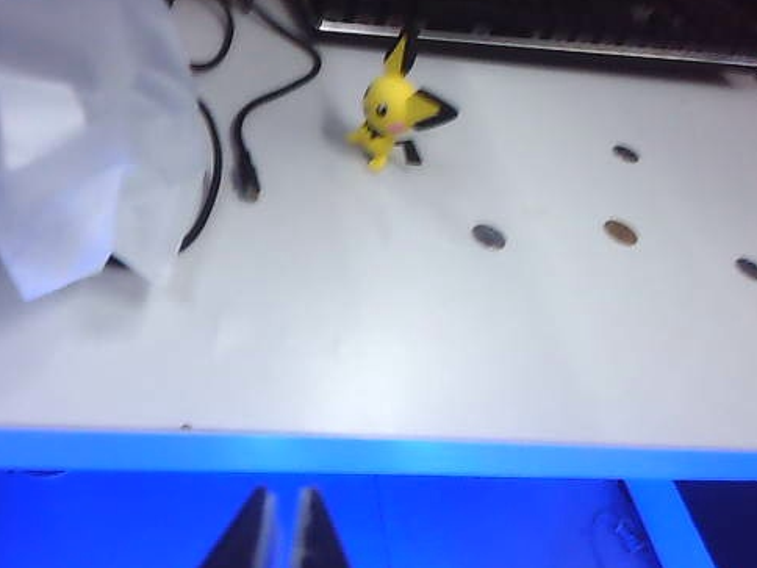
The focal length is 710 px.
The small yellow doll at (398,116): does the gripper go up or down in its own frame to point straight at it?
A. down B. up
A. down
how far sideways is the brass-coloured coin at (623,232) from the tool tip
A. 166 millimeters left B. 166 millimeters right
B. 166 millimeters right
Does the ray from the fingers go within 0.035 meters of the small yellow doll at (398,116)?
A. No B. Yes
A. No
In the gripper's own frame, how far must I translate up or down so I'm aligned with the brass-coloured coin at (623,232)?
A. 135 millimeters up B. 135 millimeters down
B. 135 millimeters down
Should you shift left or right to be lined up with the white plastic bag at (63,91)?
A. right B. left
B. left
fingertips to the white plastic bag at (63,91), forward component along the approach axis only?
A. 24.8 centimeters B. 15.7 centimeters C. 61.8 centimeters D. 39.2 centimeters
A. 24.8 centimeters
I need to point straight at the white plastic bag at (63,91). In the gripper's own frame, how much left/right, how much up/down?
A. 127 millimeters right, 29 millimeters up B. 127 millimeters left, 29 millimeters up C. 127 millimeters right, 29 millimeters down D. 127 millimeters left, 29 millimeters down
D. 127 millimeters left, 29 millimeters down
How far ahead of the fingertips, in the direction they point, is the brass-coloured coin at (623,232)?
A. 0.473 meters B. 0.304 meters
B. 0.304 meters
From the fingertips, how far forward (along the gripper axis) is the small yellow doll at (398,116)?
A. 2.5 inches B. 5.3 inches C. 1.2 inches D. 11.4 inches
D. 11.4 inches
